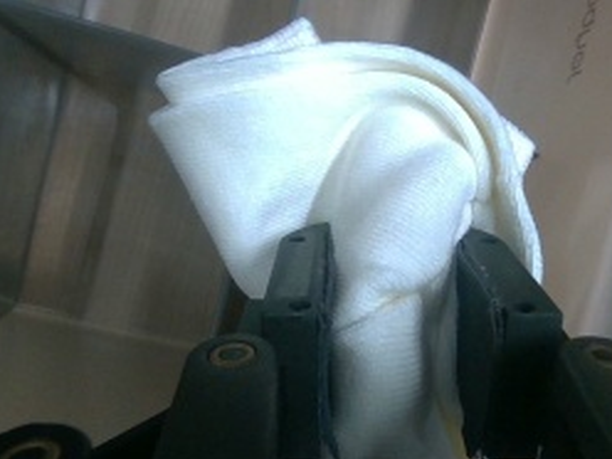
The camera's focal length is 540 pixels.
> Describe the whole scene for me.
A dark two-fingered gripper reaches in from the bottom of the view, with a bunched-up white fabric between its fingers. Behind it are a brownish surface with lighter and darker bands and a grey, box-like shape on the left. A tan surface with some dark lettering is on the right.
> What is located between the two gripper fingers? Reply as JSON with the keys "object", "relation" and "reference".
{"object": "white cloth", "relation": "between", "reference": "gripper fingers"}
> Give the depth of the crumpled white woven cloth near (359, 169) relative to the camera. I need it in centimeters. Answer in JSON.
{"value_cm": 9.8}
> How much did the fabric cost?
Can't tell from the photo.
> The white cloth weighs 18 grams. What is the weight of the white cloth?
18 grams
